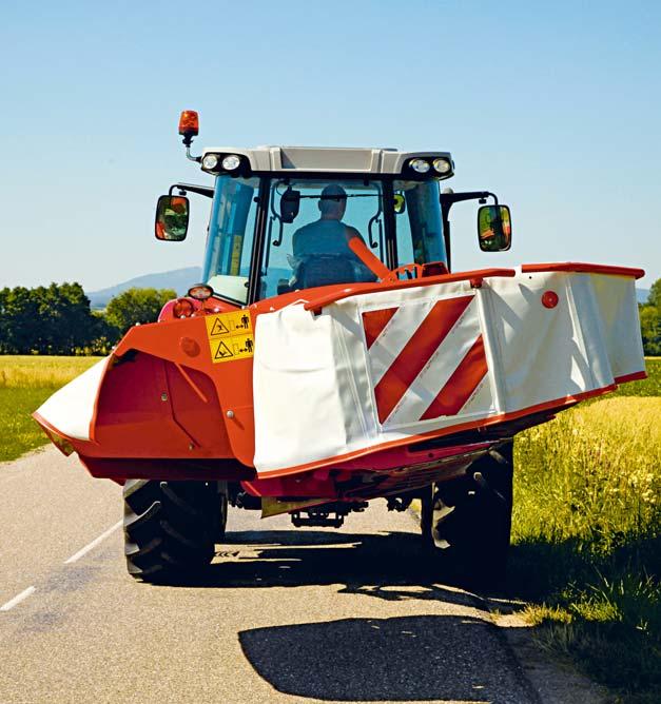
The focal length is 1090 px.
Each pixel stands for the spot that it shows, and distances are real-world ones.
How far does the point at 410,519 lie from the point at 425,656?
5017 mm

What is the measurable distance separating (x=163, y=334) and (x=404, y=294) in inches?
59.0

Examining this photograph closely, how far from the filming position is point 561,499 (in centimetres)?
925

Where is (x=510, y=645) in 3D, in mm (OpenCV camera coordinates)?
(973, 1584, 5867)

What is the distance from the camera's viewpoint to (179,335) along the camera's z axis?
18.7ft

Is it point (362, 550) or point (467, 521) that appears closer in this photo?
point (467, 521)

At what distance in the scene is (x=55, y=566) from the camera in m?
8.11

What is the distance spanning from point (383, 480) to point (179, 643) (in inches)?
57.6

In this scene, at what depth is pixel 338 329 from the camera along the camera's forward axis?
15.9 feet

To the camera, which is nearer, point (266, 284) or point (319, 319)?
point (319, 319)

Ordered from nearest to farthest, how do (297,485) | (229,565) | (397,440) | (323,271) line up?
1. (397,440)
2. (297,485)
3. (323,271)
4. (229,565)

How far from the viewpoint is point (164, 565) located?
750 cm

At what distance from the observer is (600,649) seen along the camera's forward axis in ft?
18.3

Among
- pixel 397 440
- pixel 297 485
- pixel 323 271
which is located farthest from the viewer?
pixel 323 271

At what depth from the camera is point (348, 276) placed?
269 inches

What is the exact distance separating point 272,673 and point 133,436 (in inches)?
60.3

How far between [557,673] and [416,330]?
189 centimetres

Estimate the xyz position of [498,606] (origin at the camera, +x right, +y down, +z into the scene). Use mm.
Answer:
(1058, 1606, 6859)

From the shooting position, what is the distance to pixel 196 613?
6.63 m

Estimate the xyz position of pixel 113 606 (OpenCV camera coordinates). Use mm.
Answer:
(-1361, 1595, 6812)

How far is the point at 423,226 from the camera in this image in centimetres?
747

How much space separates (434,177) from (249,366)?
2.49 metres

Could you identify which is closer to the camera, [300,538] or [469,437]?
[469,437]
